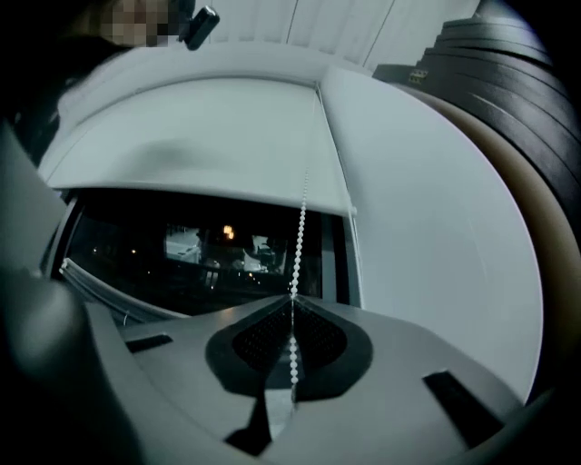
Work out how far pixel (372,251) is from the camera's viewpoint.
22.5 centimeters
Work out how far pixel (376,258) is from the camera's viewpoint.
21.4 centimeters
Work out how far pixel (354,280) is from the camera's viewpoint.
23.7 centimeters
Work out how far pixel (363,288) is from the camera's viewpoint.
22.8 centimeters
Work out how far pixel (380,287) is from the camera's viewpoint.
19.0 centimeters
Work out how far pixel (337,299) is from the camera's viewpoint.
24.3 centimeters
